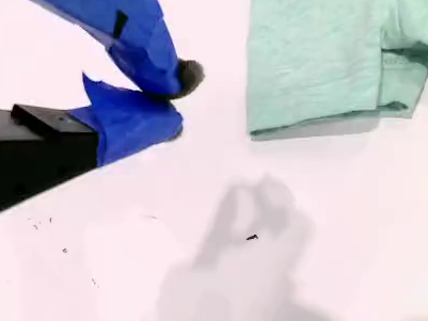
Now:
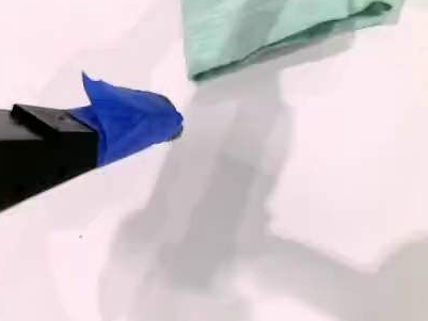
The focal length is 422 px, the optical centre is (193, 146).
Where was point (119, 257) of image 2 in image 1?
[163, 174]
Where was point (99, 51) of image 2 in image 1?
[175, 12]
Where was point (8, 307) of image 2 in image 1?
[59, 205]
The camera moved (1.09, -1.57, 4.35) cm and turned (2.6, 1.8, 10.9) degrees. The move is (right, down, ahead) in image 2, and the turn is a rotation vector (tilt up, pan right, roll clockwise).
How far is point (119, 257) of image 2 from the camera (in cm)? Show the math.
In image 1: (163, 174)
Lens distortion: small
Corrected for the turn = (163, 174) rotated by (-2.6, -1.8, -10.9) degrees = (157, 200)
Shift in y = 200 − 257 = -57 px
Pixels from centre = 200 − 146 = 54 px
Depth = (focal length × move down − pixels from centre × move ahead) / shift = (422 × (-1.57) − 54 × 4.35) / (-57) = (-662.54 − 234.9) / (-57) = -897.44 / (-57) = 15.7 cm
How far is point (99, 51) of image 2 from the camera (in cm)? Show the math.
In image 1: (175, 12)
Lens distortion: small
Corrected for the turn = (175, 12) rotated by (-2.6, -1.8, -10.9) degrees = (139, 39)
Shift in x = 139 − 99 = 40 px
Pixels from centre = 139 − 193 = -54 px
Depth = (focal length × move right − pixels from centre × move ahead) / shift = (422 × 1.09 − (-54) × 4.35) / 40 = (459.98 − (-234.9)) / 40 = 694.88 / 40 = 17.4 cm
